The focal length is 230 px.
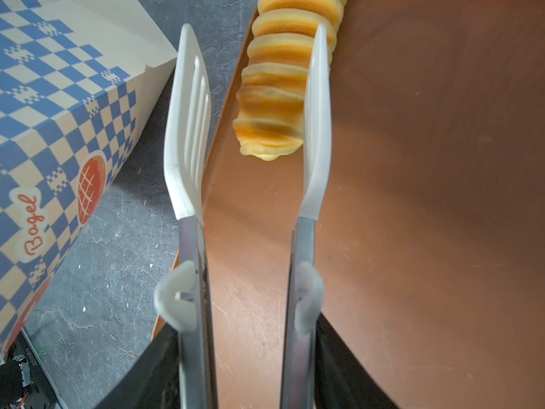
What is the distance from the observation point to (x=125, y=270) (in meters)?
0.28

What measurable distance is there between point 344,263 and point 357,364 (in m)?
0.11

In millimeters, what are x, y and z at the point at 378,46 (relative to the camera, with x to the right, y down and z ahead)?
(76, -106, 170)

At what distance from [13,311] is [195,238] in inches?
5.89

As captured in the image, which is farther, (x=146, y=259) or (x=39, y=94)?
(x=146, y=259)

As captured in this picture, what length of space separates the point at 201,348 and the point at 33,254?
0.487 ft

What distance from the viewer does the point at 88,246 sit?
0.32m

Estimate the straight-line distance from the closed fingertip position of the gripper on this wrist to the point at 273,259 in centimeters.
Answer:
10.6

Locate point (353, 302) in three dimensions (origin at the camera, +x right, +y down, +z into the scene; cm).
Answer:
(5.8, 6.7, 17.7)

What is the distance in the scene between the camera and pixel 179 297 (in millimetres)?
72

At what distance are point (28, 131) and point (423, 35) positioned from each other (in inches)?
9.99

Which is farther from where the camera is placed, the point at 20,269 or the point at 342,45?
the point at 342,45

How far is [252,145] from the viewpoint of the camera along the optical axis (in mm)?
176

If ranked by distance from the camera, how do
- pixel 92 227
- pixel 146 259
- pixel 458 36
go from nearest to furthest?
pixel 458 36 → pixel 146 259 → pixel 92 227

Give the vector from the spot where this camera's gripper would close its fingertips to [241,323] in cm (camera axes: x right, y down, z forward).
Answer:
(-1.8, 5.5, 11.7)

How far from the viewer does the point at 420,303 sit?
16.2 cm

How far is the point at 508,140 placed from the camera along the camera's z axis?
0.480 ft

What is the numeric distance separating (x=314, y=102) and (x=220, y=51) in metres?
0.18

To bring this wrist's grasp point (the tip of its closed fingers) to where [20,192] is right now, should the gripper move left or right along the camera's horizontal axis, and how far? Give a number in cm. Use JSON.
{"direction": "left", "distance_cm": 13.6}

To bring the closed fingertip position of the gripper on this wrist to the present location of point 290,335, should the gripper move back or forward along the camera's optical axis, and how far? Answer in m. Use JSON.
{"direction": "back", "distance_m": 0.020}

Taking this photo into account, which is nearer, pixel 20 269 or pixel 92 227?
pixel 20 269

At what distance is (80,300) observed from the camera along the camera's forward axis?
326 mm

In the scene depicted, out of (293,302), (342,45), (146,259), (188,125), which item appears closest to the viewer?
(293,302)

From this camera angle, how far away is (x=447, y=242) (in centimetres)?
15.7

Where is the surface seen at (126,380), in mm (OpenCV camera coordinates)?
(-40, 45, 60)

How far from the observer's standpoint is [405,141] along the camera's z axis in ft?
0.54

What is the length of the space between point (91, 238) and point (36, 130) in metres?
0.26
